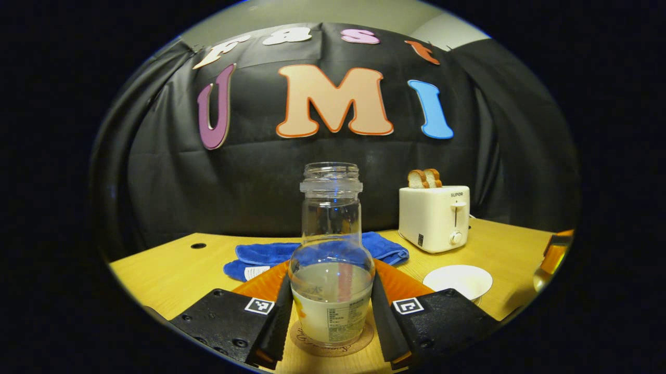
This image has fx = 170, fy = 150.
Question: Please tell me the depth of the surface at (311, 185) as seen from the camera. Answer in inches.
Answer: The distance from the camera to the surface at (311, 185) is 3.9 inches.

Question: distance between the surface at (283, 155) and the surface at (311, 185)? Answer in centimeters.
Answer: The straight-line distance between the surface at (283, 155) and the surface at (311, 185) is 42.4 centimeters.

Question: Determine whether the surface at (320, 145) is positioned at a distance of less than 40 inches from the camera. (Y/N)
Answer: Y

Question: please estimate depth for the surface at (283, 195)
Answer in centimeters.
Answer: Seen from the camera, the surface at (283, 195) lies at a depth of 49.5 centimeters.

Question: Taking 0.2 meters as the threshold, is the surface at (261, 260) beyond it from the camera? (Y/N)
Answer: Y

